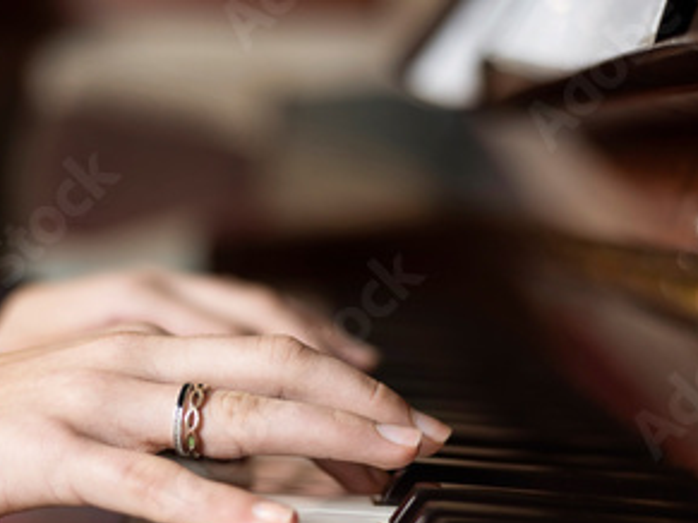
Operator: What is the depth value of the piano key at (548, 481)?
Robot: About 48.1 cm.
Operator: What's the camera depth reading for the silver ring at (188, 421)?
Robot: About 46.1 cm.
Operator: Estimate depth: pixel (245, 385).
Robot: About 47.2 cm.
